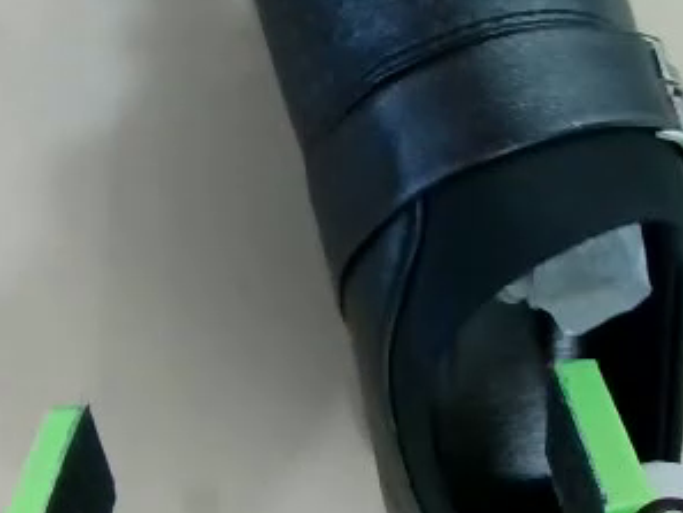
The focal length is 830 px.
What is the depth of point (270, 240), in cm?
22.4
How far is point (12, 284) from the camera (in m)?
0.212
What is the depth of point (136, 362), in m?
0.223
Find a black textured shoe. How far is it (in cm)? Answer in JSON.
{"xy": [497, 134], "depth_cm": 13.9}
